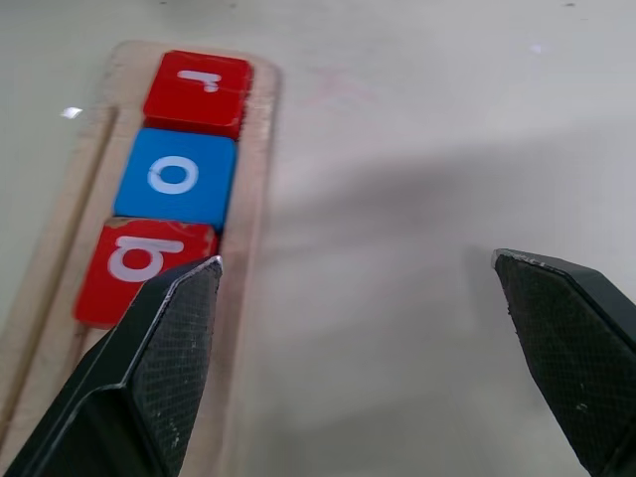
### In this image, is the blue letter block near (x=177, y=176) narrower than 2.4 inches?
Yes.

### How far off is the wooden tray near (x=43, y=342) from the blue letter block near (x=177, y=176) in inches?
The distance from the blue letter block near (x=177, y=176) to the wooden tray near (x=43, y=342) is 2.2 inches.

